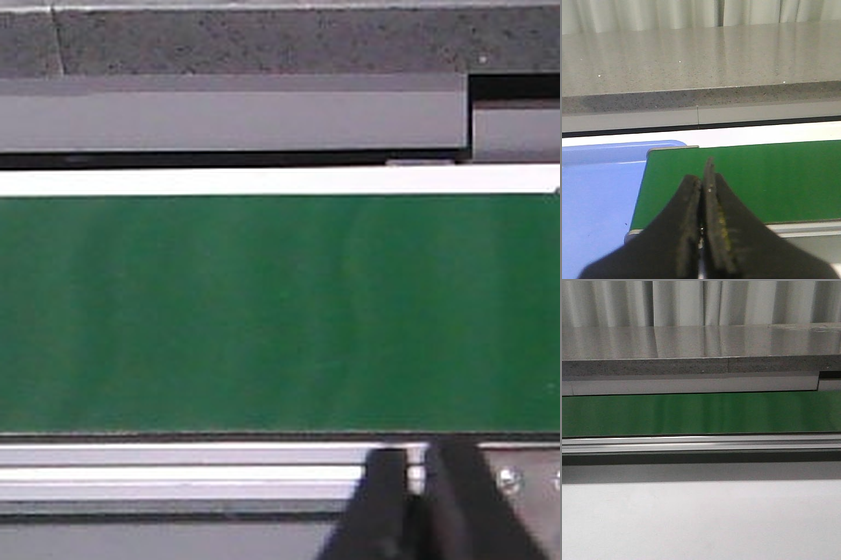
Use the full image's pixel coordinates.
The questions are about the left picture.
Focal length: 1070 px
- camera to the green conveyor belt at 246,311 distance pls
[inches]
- 14.0 inches.
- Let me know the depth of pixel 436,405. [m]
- 0.303 meters.
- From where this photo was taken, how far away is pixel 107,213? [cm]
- 42.3 centimeters.
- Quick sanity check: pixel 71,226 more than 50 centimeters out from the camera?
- No.
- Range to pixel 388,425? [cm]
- 29.8 centimeters.
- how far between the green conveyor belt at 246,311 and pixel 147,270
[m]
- 0.047 meters.
